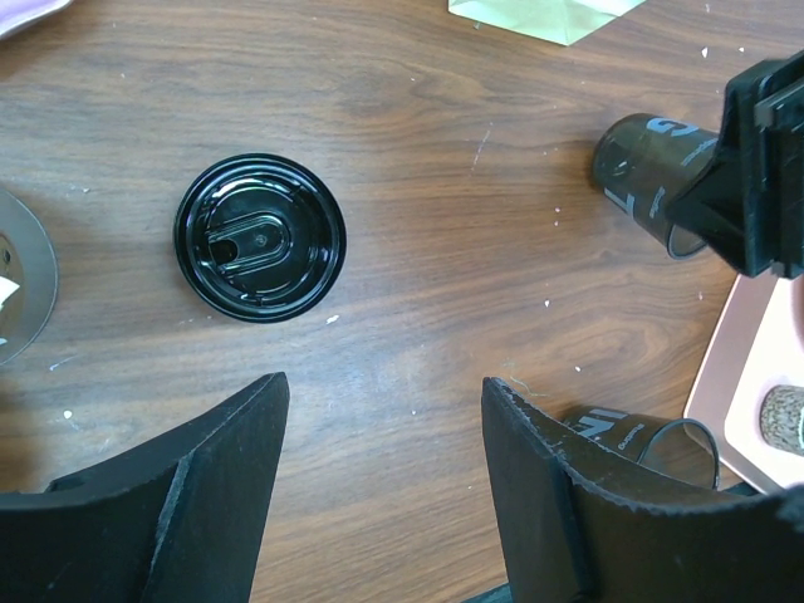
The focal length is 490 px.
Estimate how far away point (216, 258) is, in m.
0.26
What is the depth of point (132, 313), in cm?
26.5
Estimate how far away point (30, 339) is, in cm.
24.3
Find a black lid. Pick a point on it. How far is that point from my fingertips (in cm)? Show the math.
Where the fingertips would meet: pixel (383, 386), depth ≈ 14.8 cm
Black lid: pixel (260, 229), depth ≈ 27.3 cm
Forward = object depth - fingertip depth = 27.3 - 14.8 = 12.5 cm
Right of the fingertips ≈ -7.5 cm
Down from the fingertips ≈ -6.7 cm
Distance = √(forward² + right² + down²) = √(12.5² + (-7.5)² + (-6.7)²) = 16.0 cm
